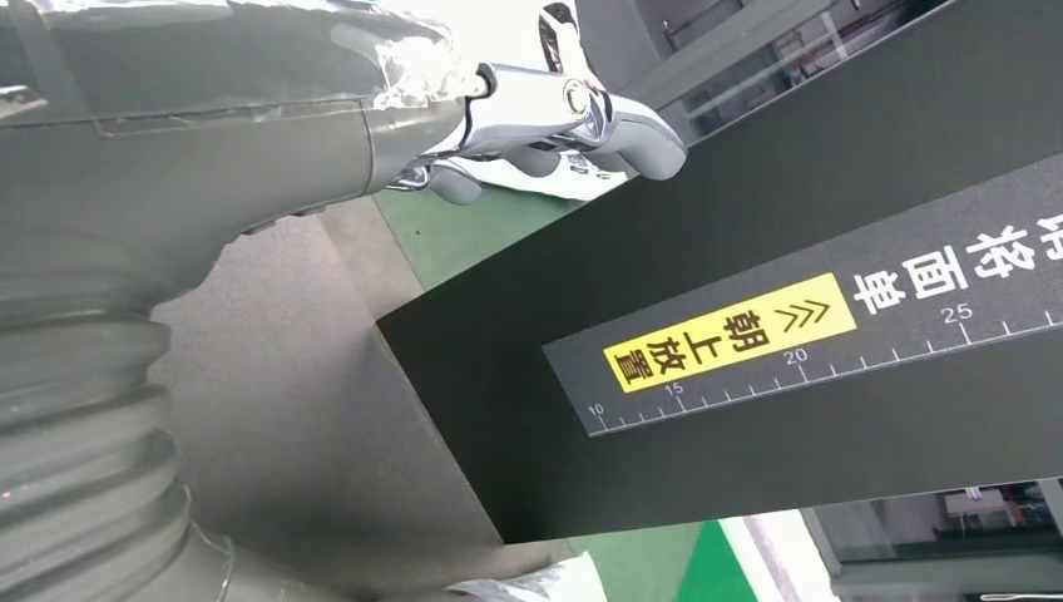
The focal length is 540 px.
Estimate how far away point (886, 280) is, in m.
0.15
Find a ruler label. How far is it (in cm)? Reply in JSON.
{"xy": [935, 282], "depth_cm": 14.7}
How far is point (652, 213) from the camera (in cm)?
17.9
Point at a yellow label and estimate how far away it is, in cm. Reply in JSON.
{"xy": [799, 314], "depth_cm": 16.7}
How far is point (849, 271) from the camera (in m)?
0.16
